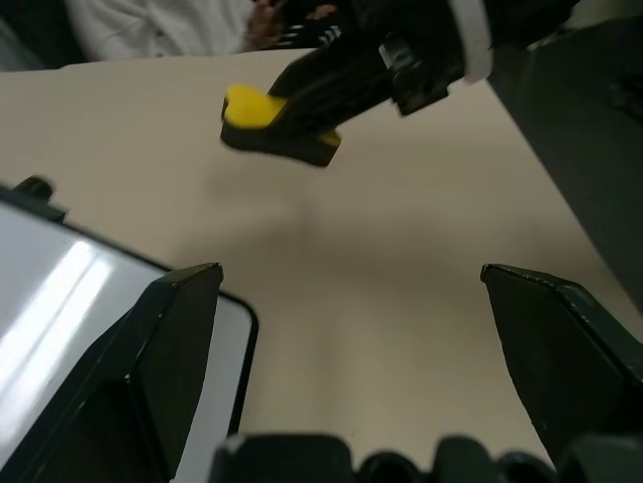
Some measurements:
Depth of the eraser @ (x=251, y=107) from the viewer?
191 mm
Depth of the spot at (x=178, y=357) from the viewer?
73 mm
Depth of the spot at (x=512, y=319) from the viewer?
90 mm
